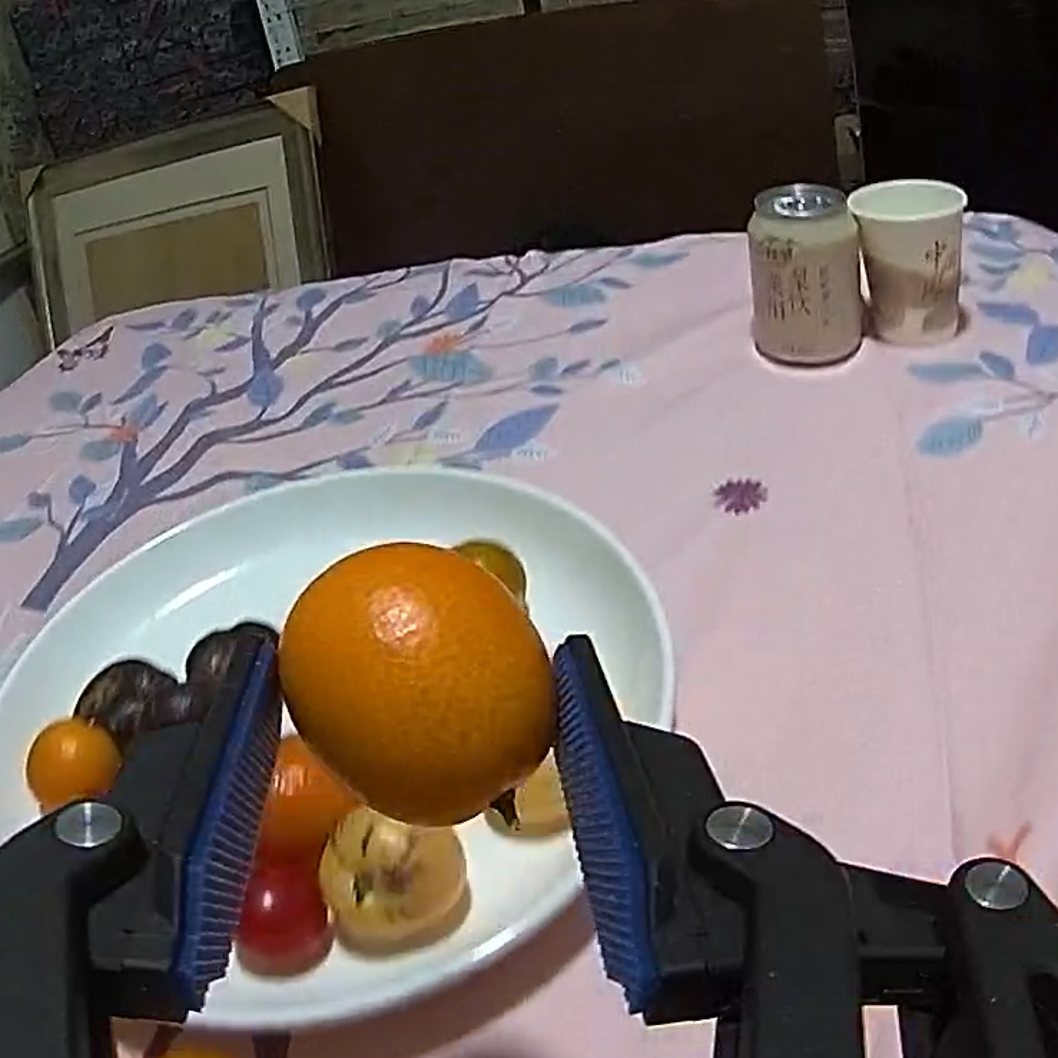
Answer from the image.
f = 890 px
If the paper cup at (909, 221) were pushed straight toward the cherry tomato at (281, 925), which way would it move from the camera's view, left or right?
Left.

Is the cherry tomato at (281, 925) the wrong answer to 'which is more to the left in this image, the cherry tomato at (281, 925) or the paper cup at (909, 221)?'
No.

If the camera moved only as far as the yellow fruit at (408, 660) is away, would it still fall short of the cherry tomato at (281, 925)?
Yes.

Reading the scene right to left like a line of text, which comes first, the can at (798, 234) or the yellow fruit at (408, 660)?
The can.

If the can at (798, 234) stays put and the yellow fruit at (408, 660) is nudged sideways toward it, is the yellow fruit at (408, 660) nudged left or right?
Right.

